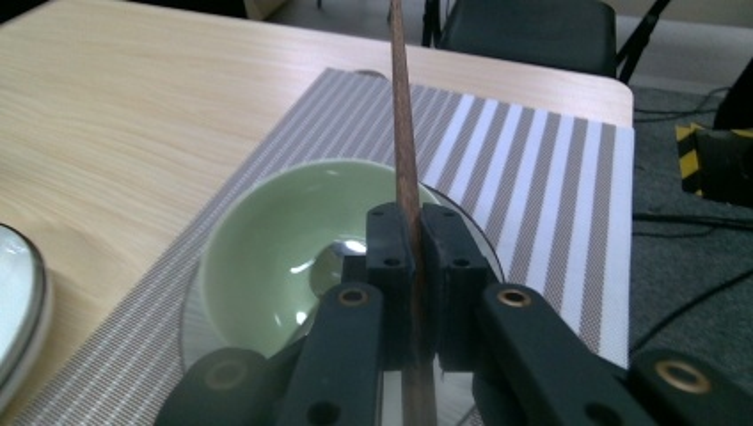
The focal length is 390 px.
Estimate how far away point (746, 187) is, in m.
1.037
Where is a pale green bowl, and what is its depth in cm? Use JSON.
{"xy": [302, 212], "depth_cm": 22.9}
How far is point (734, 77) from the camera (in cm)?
130.5
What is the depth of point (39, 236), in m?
0.295
